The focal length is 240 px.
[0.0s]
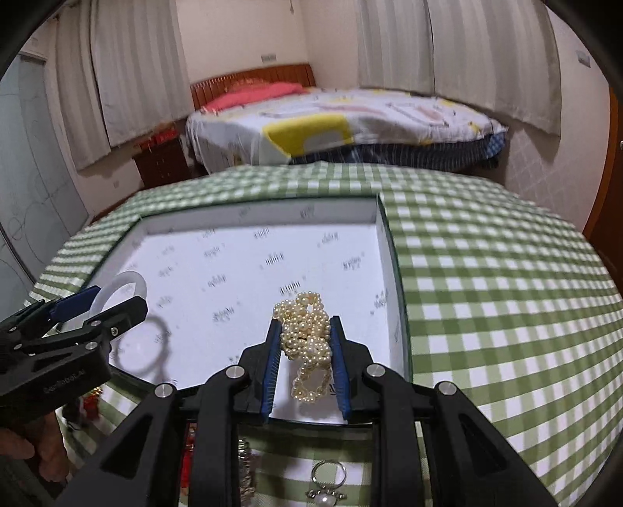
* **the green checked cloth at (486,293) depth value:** 16.5cm
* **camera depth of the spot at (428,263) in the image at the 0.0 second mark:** 20.0cm
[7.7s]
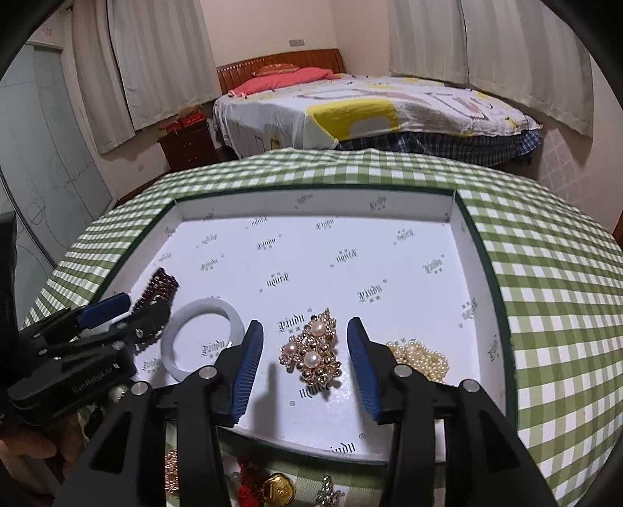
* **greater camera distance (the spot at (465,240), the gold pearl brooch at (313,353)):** the spot at (465,240)
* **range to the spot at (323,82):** 137.4cm
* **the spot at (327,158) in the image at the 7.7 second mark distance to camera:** 38.5cm
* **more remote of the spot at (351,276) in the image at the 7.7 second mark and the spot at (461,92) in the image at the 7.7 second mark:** the spot at (461,92) in the image at the 7.7 second mark
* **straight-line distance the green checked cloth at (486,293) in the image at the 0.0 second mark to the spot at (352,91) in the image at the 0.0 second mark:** 192.3cm
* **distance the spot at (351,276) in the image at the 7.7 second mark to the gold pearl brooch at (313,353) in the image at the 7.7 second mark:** 7.5cm
